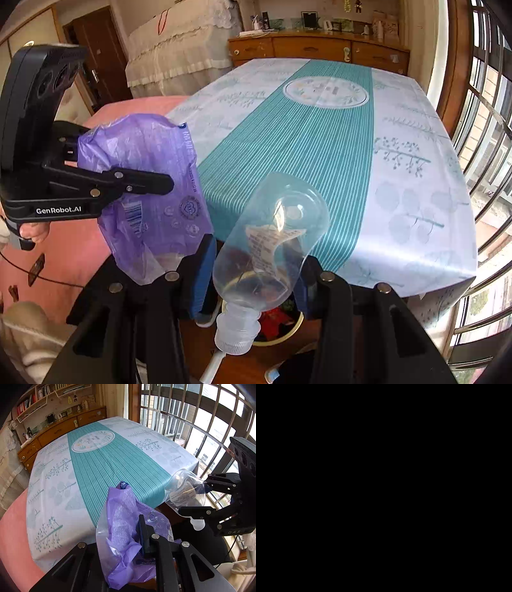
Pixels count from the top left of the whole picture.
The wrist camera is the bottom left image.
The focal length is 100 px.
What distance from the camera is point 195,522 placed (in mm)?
149

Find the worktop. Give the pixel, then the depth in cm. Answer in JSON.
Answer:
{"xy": [102, 467], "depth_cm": 27.8}

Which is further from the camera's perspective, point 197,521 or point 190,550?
point 197,521

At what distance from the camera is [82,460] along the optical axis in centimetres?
29.9

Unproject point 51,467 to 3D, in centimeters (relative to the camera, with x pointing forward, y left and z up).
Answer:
(29.2, 32.3, 10.6)

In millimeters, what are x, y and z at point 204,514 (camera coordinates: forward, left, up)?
(111, -104, -30)

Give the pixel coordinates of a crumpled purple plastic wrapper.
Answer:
[126,525]

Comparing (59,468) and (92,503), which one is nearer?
(92,503)

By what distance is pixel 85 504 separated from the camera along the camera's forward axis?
0.216 meters

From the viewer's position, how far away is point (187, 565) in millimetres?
45

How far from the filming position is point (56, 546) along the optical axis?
0.506ft

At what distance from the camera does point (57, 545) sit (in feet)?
0.512

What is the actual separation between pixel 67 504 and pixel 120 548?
8.35 inches

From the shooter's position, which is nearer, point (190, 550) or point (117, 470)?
point (190, 550)

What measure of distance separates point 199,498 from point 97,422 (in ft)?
2.416

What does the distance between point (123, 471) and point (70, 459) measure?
0.222m

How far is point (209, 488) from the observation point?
0.142 metres

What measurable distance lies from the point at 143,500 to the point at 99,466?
0.165m

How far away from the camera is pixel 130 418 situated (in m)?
0.820
